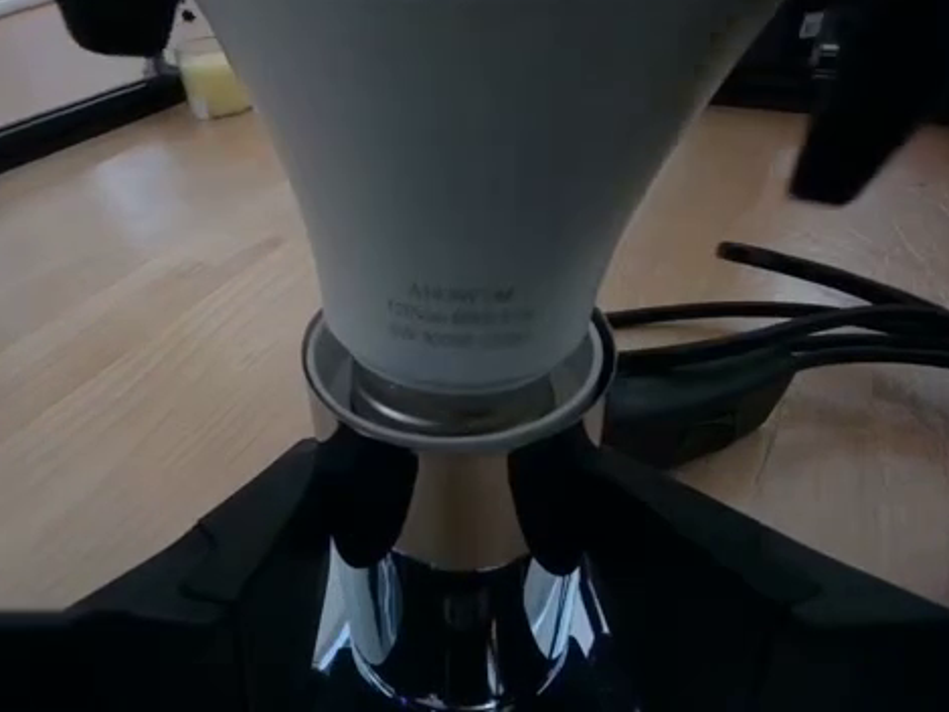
fingers closest to the white lightbulb located at (446,166) or the round silver socket located at (460,433)	round silver socket
